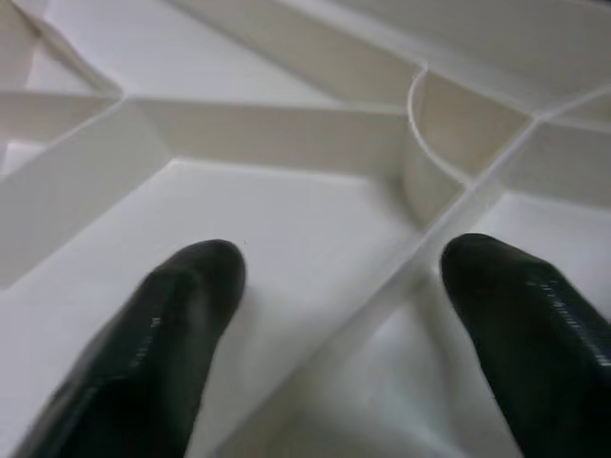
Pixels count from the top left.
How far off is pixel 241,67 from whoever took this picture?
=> 18.5cm.
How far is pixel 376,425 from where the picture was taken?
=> 9.3cm.
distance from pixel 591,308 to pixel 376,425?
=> 5.4cm.
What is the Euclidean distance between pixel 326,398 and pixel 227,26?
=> 18.7cm.
